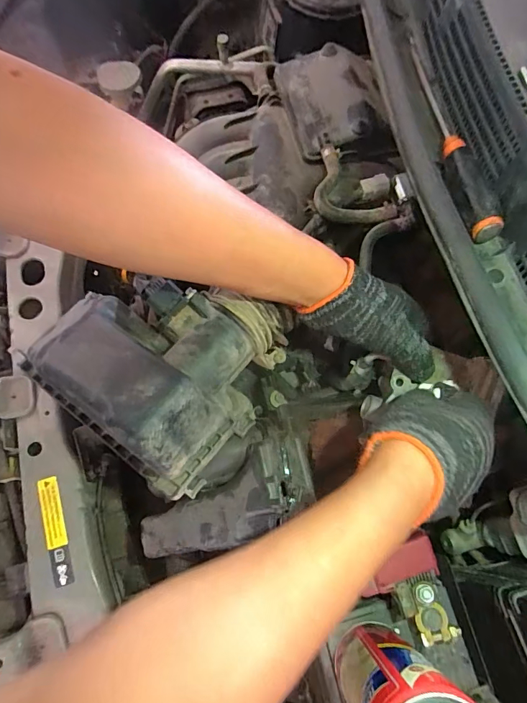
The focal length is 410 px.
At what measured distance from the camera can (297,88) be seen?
52.5cm

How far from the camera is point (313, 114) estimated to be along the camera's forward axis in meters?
0.50

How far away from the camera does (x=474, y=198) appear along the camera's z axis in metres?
0.35

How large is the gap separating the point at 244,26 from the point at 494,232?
64.5 centimetres

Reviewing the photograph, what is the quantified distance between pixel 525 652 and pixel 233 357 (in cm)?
35.5

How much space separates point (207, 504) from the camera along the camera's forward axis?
383 millimetres

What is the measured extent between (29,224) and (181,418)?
160mm

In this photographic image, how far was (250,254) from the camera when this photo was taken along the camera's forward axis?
30.6cm

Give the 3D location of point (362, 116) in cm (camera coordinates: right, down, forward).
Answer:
(11.3, -25.7, 49.5)

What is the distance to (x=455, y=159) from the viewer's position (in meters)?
0.38

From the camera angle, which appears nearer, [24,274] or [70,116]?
[70,116]

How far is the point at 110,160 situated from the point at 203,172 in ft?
0.21

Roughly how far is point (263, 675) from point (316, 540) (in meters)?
0.07

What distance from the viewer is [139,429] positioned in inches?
11.68

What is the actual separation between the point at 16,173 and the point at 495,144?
1.184ft

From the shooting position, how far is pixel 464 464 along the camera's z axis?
0.27 m

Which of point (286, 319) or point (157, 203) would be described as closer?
point (157, 203)

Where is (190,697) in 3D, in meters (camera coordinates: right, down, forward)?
(-0.030, 0.144, 0.152)

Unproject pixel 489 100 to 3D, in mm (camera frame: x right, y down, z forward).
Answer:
(190, -204, 367)

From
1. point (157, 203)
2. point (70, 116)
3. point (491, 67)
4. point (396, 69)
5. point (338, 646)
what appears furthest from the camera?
point (396, 69)

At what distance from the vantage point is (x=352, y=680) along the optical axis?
0.985ft

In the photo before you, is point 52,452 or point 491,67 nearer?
point 491,67

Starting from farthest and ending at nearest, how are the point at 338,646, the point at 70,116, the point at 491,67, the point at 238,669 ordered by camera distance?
1. the point at 491,67
2. the point at 338,646
3. the point at 70,116
4. the point at 238,669
